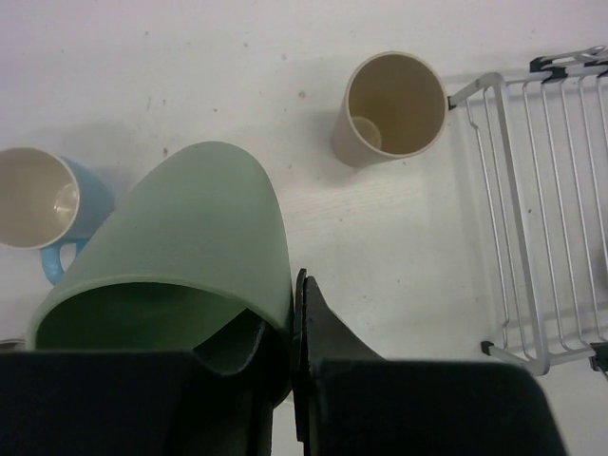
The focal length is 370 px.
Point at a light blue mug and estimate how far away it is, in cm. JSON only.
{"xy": [55, 203], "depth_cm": 37.0}
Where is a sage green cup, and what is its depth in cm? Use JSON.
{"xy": [191, 252], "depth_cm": 10.1}
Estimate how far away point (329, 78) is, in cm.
42.1
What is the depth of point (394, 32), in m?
0.431
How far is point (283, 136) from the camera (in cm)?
41.5
